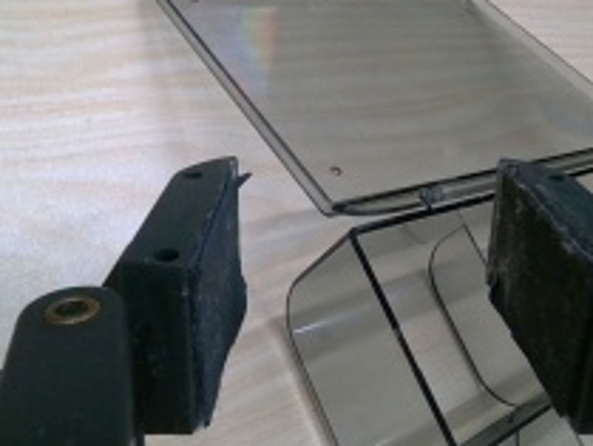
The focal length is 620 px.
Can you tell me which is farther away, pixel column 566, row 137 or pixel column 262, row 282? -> Pixel column 566, row 137
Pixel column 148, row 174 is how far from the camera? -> Around 0.180 m
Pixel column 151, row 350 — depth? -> Around 0.079 m
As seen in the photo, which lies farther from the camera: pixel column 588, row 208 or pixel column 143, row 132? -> Pixel column 143, row 132
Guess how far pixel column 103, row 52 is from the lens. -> Around 0.193 m
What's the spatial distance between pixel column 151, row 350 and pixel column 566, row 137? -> Around 0.194 m
